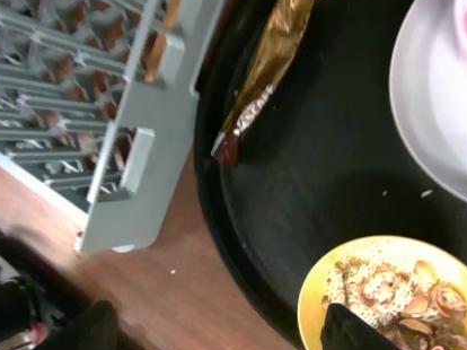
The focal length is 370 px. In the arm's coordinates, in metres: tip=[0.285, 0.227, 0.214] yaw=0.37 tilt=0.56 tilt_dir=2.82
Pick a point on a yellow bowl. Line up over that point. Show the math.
Yellow bowl: pixel (406, 250)
Where the gripper would land: (339, 211)
Gap right in the picture ≈ 0.048 m
Gap up in the picture ≈ -0.022 m
Picture right, in the arm's axes = (cos(yaw), sin(yaw)) = (cos(0.37), sin(0.37)) = (0.932, 0.362)
Picture up, in the arm's axes = (-sin(yaw), cos(yaw)) = (-0.362, 0.932)
Move = gap right × picture right + gap up × picture up = 0.048 × (0.932, 0.362) + (-0.022) × (-0.362, 0.932) = (0.053, -0.003) m
New position = tip + move = (0.285, 0.227) + (0.053, -0.003) = (0.338, 0.224) m
Distance to move = √(0.053² + (-0.003)²) = 0.053 m
Already lined up (within 0.02 m)? 0.053 ≥ 0.02, so no
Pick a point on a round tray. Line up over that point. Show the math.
Round tray: pixel (326, 186)
Where the gripper would land: (339, 211)
Gap right in the picture ≈ -0.010 m
Gap up in the picture ≈ 0.020 m
Picture right, in the arm's axes = (cos(yaw), sin(yaw)) = (cos(0.37), sin(0.37)) = (0.932, 0.362)
Picture up, in the arm's axes = (-sin(yaw), cos(yaw)) = (-0.362, 0.932)
Move = gap right × picture right + gap up × picture up = -0.010 × (0.932, 0.362) + 0.020 × (-0.362, 0.932) = (-0.017, 0.015) m
New position = tip + move = (0.285, 0.227) + (-0.017, 0.015) = (0.268, 0.242) m
Distance to move = √((-0.017)² + 0.015²) = 0.023 m
Already lined up (within 0.02 m)? 0.023 ≥ 0.02, so no
